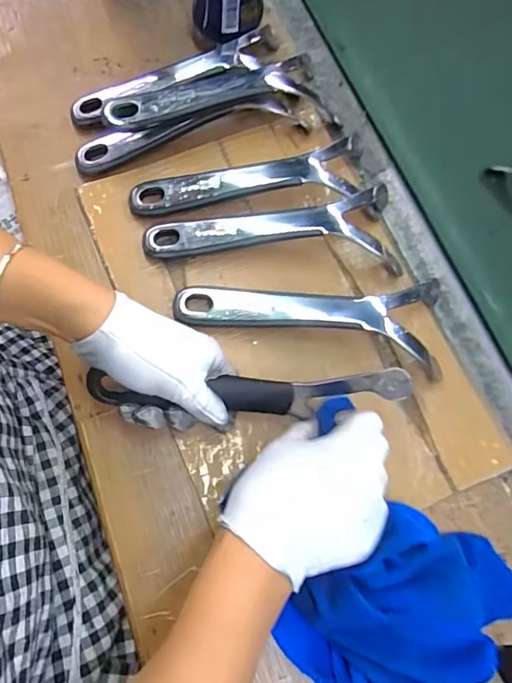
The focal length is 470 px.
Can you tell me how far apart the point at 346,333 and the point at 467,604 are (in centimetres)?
21.0

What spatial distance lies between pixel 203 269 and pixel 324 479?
0.681ft

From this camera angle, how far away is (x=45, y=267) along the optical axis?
28.4cm

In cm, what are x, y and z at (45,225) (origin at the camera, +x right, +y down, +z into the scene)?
(-20.0, -10.8, 41.6)

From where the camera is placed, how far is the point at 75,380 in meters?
0.38

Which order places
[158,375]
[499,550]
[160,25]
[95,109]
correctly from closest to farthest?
[158,375], [499,550], [95,109], [160,25]

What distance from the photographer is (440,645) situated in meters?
0.33

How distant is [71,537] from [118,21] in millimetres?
517

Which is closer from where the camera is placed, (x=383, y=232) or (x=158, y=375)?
(x=158, y=375)

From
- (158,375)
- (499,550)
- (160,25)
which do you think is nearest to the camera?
(158,375)

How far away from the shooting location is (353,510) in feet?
1.00

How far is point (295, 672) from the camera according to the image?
335mm

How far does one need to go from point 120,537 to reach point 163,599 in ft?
0.17

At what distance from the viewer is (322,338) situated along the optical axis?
1.368ft

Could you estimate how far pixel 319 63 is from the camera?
50.3 cm

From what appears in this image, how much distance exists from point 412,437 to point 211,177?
0.908ft

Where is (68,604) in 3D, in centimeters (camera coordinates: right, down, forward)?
(-14.0, 19.4, 32.4)

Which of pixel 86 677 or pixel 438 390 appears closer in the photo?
pixel 86 677

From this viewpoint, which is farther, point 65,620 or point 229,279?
point 229,279

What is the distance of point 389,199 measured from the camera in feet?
1.54

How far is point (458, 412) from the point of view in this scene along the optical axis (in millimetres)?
412

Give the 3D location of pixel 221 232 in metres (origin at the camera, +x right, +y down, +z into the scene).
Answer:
(-0.035, -0.093, 0.408)

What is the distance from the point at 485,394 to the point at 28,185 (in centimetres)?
44.4
